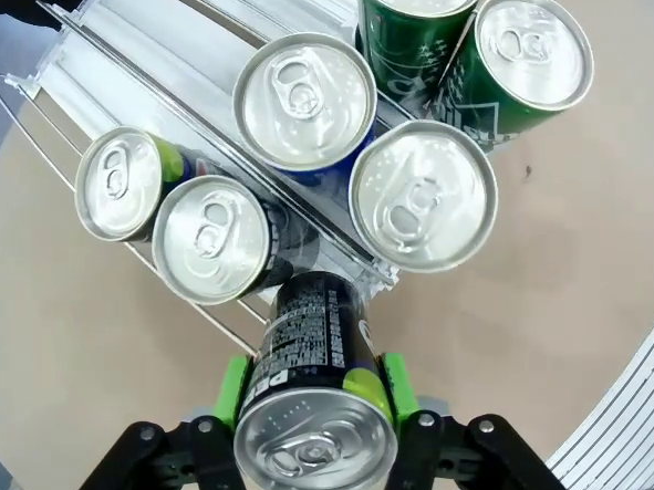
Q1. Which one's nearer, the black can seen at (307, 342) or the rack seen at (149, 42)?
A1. black can

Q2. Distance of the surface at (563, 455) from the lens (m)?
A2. 0.270

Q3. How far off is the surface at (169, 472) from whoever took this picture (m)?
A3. 0.094

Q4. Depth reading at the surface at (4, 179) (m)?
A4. 0.305

